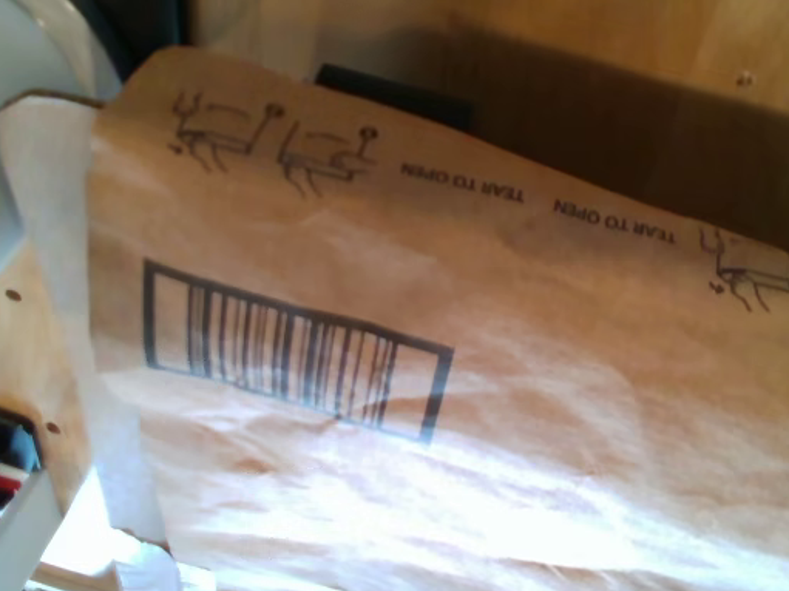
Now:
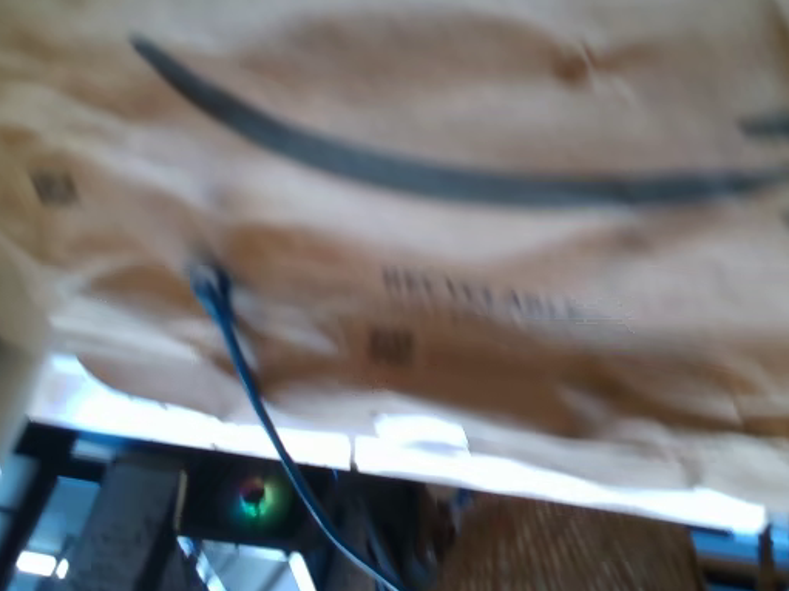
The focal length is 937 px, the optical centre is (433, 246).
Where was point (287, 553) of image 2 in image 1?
out of view
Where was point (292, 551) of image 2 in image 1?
out of view
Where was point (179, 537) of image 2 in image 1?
out of view
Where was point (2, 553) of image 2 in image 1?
out of view
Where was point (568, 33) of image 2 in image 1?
out of view
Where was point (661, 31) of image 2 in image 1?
out of view
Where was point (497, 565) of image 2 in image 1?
out of view
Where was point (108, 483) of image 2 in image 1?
out of view
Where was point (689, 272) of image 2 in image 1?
out of view
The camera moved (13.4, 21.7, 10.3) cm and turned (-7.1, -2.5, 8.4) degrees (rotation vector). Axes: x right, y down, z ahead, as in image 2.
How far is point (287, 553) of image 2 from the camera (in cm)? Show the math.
In image 1: out of view, so can't triangulate
Estimated depth: about 163.7 cm
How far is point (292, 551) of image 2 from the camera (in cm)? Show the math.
In image 1: out of view, so can't triangulate
Estimated depth: about 163.6 cm
